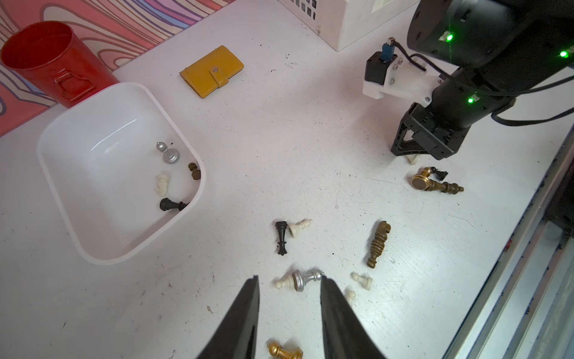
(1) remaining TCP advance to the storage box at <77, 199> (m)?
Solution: About 0.167 meters, forward only.
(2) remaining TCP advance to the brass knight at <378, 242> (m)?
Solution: About 0.144 meters, forward only.
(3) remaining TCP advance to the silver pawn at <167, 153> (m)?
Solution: About 0.243 meters, forward only.
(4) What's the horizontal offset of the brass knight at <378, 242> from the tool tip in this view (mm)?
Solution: About 124 millimeters right, I think.
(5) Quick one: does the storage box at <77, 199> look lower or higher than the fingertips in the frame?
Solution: In the frame, the storage box at <77, 199> appears higher than the fingertips.
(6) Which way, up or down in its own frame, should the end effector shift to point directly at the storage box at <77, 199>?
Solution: You'd move down.
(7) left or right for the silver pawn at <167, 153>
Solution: Left for the silver pawn at <167, 153>.
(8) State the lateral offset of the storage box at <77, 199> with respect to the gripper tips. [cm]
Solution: Probably 28.5 centimeters left.
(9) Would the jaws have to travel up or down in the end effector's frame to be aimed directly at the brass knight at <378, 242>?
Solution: It's down in the gripper's frame.
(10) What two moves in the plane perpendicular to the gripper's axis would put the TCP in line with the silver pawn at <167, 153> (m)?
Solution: Shift 0.195 meters left and 0.028 meters down.
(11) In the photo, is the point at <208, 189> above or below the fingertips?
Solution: In the photo, the point at <208, 189> is above the fingertips.
